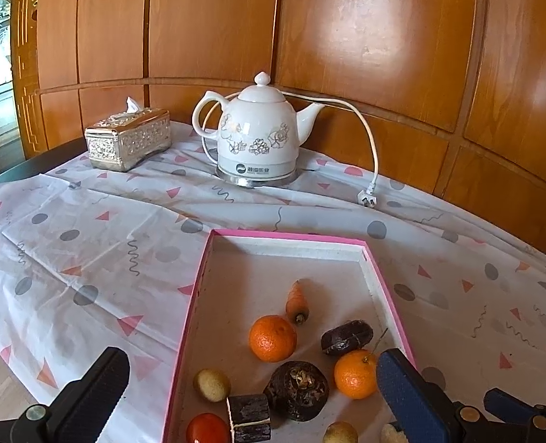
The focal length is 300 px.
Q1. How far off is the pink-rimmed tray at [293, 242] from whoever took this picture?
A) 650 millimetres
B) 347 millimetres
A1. B)

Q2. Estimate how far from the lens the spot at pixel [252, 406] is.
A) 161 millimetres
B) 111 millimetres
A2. A)

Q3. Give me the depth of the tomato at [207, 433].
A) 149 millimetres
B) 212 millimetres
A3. A)

